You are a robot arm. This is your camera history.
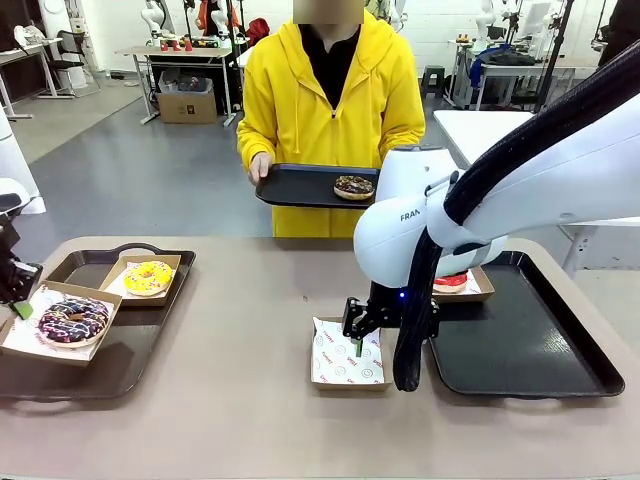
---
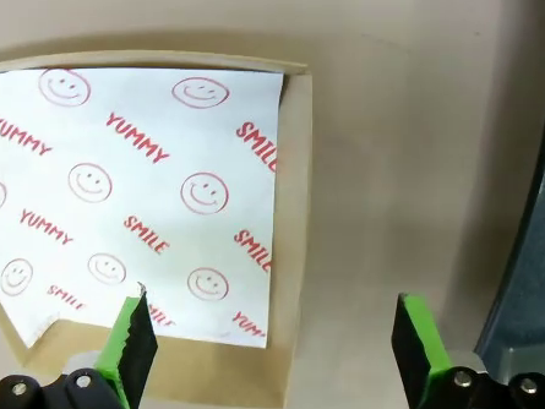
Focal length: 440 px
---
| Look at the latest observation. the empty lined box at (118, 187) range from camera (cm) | 16.1 |
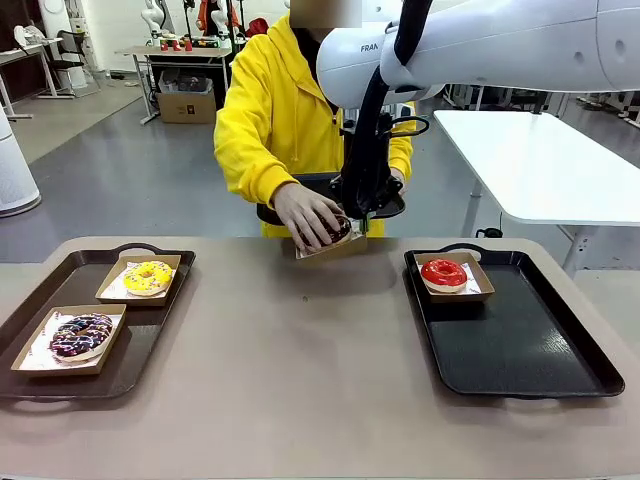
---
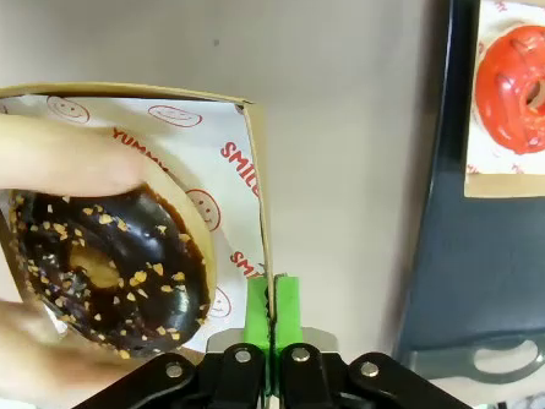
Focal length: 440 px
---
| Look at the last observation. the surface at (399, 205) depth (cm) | 34.1 |
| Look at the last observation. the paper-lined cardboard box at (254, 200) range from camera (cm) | 14.0 |
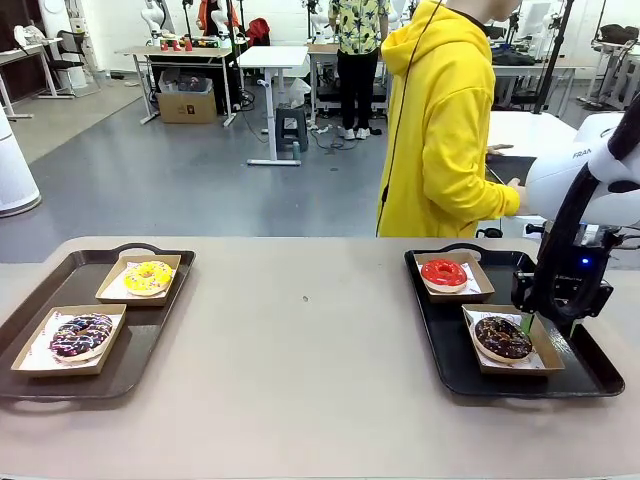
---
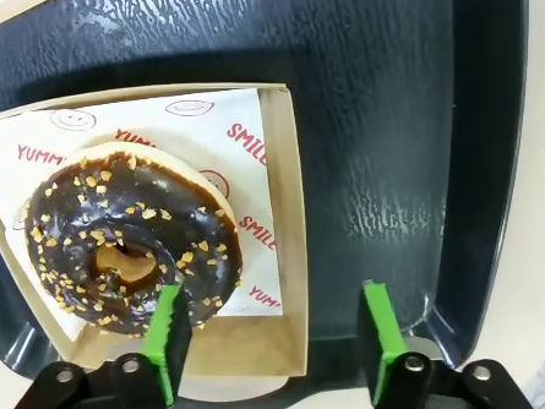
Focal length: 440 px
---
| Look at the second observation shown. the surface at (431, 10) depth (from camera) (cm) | 12.9 |
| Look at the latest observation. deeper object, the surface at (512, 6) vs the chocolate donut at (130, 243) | chocolate donut at (130, 243) |
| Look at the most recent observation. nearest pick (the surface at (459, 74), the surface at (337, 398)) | surface at (459, 74) |
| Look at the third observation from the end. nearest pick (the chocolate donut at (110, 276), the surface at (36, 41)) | chocolate donut at (110, 276) |
